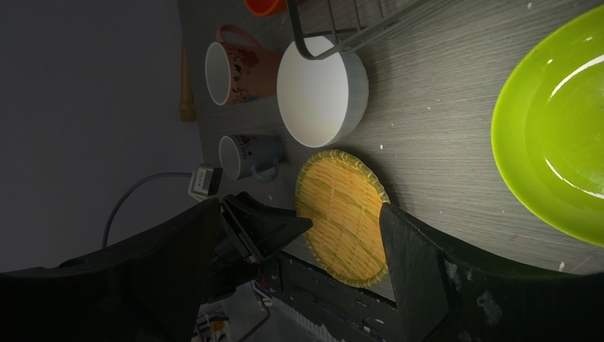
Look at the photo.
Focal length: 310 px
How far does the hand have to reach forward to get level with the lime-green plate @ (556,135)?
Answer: 0.076 metres
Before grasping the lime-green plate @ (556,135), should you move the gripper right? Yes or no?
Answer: yes
